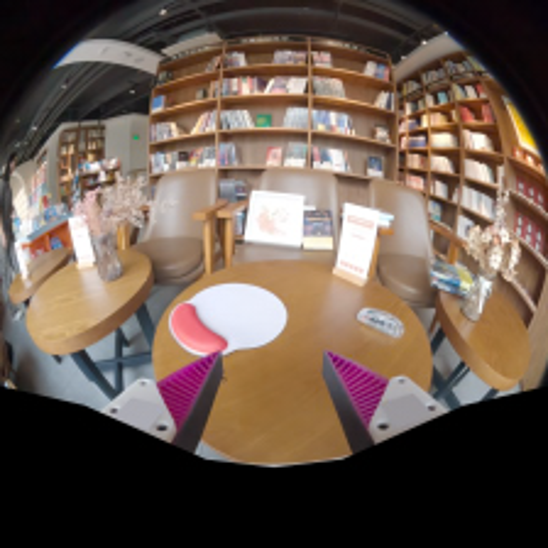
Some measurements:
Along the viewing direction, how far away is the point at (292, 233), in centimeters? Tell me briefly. Along the camera's viewing axis, the point at (292, 233) is 111.8 centimeters out.
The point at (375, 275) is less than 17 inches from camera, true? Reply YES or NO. NO
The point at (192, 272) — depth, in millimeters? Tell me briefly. Measured from the camera, the point at (192, 272) is 957 millimeters away.
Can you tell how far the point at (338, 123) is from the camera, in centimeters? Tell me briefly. From the viewpoint of this photo, the point at (338, 123) is 158.1 centimeters away.
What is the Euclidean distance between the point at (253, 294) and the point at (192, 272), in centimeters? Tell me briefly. Going straight from the point at (253, 294) to the point at (192, 272) covers 54.1 centimeters.
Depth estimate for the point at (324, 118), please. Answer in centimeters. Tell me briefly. The range from the camera to the point at (324, 118) is 157.7 centimeters.
